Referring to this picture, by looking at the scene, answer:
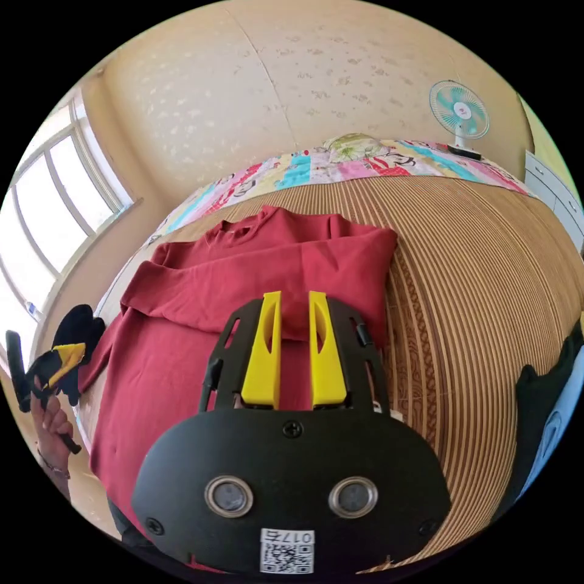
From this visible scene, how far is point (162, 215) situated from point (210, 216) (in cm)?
145.9

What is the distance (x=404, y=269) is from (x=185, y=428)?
0.866 feet

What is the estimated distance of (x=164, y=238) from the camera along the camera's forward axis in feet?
2.29

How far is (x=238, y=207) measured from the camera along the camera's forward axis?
0.54 meters

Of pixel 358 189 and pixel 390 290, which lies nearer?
pixel 390 290

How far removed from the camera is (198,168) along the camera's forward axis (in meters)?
1.18

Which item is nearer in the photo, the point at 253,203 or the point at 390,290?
the point at 390,290

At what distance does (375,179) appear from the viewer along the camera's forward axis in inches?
16.21

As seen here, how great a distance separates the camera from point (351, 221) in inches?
11.83

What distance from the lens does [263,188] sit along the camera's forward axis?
615 millimetres

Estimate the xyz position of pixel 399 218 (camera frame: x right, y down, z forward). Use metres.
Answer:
(0.210, -0.152, 0.268)

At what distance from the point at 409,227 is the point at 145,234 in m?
2.02

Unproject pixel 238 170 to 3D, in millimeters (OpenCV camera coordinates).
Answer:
(-448, -1086, 1189)

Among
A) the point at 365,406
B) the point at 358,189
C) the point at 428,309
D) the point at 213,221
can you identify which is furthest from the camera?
the point at 213,221

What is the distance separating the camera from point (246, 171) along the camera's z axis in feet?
3.50

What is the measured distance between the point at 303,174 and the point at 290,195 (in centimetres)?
25.9

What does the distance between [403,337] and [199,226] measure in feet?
2.27

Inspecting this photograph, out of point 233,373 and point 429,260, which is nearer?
point 233,373

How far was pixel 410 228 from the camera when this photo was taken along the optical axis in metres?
0.24

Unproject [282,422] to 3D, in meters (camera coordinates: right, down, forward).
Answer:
(-0.003, 0.040, 0.046)

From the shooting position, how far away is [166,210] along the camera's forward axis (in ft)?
4.76

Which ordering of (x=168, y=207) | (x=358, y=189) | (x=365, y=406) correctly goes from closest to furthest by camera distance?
(x=365, y=406) < (x=358, y=189) < (x=168, y=207)

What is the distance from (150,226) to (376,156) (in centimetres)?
198.8
